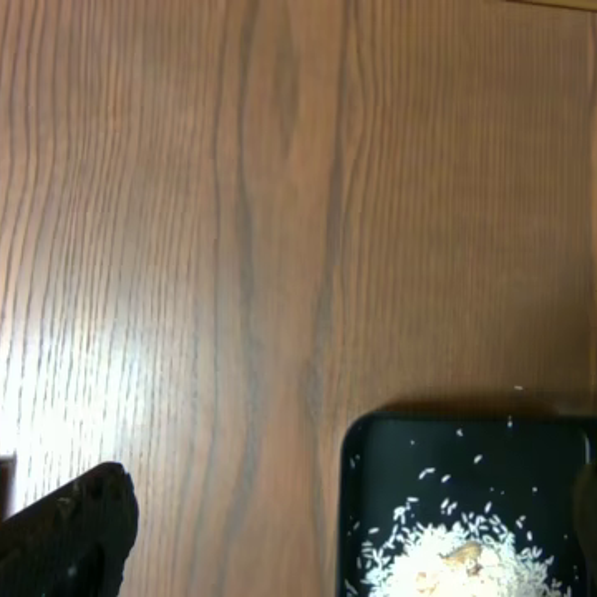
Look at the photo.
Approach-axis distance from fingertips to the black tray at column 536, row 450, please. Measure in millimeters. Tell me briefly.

Still 216 mm.

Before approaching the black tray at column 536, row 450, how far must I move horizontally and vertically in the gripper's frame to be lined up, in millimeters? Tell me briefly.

The gripper should go 128 mm right and 183 mm down.

